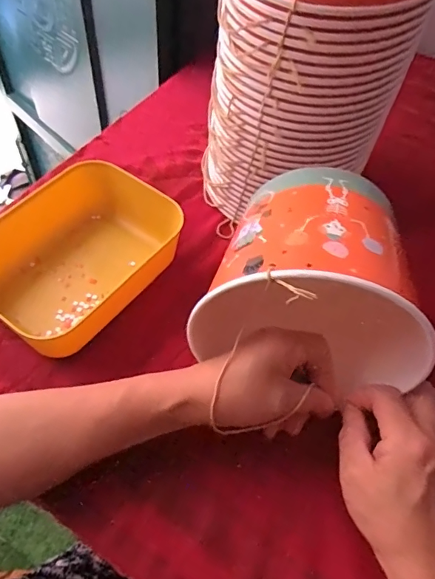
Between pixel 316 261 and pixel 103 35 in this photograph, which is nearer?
pixel 316 261

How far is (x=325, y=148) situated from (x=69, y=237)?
0.266 meters

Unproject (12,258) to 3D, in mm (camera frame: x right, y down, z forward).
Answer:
(-203, -30, 424)

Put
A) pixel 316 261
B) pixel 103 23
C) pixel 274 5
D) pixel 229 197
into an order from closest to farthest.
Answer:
pixel 316 261
pixel 274 5
pixel 229 197
pixel 103 23

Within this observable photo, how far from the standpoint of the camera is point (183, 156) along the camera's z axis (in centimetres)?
56.1

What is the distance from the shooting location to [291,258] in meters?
0.284

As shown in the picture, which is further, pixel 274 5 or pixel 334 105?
pixel 334 105

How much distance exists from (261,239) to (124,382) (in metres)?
0.142

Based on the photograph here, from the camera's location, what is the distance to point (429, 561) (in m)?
0.271

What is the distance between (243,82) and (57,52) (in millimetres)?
684

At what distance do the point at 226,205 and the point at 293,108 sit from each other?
144 mm

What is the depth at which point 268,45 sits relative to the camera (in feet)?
1.113

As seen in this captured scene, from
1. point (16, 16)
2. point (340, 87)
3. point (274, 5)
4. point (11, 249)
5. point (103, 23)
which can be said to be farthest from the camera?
point (16, 16)

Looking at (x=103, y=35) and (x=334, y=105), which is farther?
(x=103, y=35)

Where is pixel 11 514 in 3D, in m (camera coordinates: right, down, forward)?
(-0.498, 0.545, 0.998)

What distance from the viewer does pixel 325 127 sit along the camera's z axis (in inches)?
15.90

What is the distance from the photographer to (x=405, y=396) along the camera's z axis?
1.096 ft

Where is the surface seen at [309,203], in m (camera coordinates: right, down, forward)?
(0.064, -0.060, 0.328)

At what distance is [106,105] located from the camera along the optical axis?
88.8 centimetres

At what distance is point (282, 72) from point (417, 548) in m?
0.338

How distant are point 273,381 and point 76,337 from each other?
167 mm

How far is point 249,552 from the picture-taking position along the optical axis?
313mm

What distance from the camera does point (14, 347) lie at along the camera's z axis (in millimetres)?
379
